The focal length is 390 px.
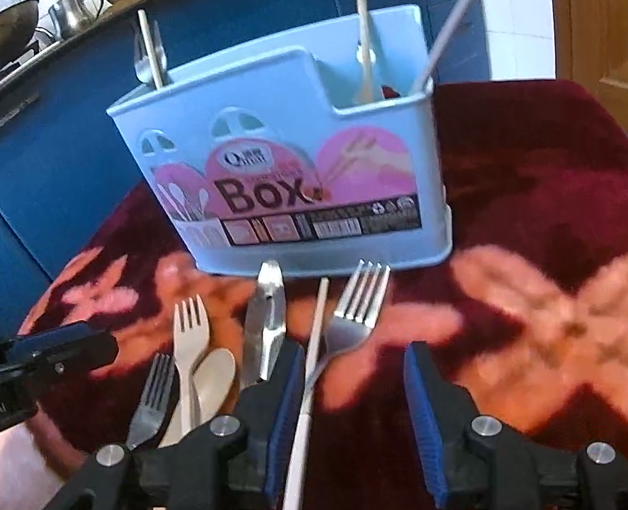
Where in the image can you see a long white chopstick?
[302,440]

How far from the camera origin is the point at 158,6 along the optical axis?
0.575 m

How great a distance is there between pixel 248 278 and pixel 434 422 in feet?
0.661

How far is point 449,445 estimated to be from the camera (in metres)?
0.071

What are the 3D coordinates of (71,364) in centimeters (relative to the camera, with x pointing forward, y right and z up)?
(16.2, -12.2, -5.3)

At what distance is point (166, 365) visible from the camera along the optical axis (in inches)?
8.69

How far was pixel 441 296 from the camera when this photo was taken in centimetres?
21.0

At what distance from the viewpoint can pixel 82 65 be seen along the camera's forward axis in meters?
0.534

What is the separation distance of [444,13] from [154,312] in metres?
1.302

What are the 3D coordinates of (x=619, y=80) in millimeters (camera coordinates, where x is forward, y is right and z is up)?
(985, 1087, 643)

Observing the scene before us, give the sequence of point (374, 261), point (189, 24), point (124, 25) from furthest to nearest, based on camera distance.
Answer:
point (189, 24)
point (124, 25)
point (374, 261)

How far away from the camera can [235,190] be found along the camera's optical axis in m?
0.221

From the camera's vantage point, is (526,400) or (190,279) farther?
(190,279)

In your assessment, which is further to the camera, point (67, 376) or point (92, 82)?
point (92, 82)

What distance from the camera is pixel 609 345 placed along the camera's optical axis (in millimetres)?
147

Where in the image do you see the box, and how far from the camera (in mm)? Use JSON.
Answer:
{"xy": [281, 144], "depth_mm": 191}

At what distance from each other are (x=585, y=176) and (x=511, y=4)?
53.86 inches

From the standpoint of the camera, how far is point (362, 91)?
220 mm

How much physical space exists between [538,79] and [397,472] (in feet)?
1.487
